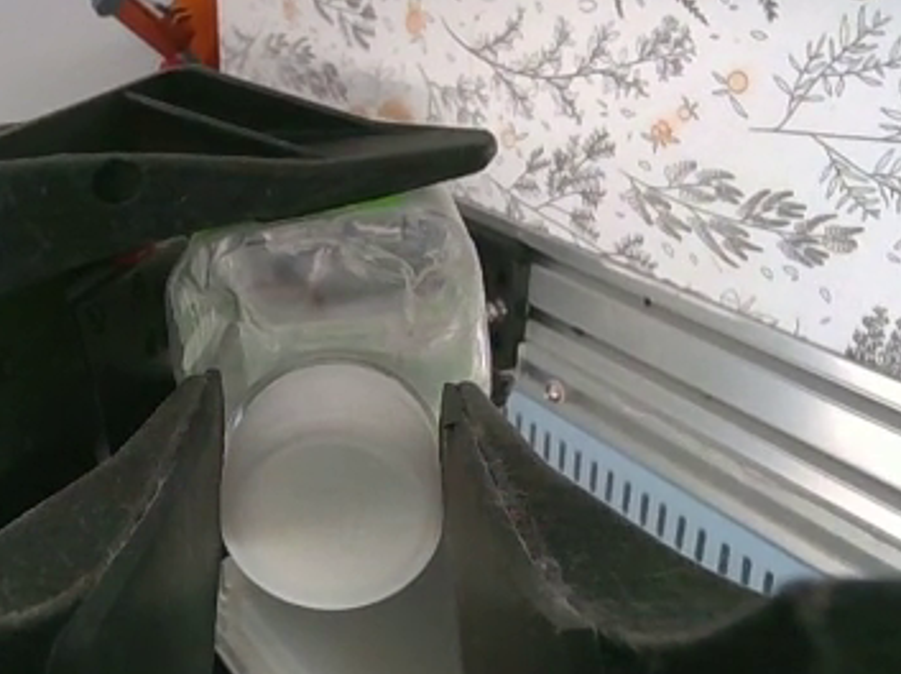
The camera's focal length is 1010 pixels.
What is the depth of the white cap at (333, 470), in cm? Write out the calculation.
True size ≈ 3.4 cm
Endpoints: (333, 363), (333, 611)
Size in pixels = 611 - 363 = 248 px
Depth = focal length × true size / size in pixels = 1010 × 3.4 / 248 = 13.8 cm
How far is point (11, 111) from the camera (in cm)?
74.5
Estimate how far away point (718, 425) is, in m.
0.419
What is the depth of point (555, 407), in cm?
50.6
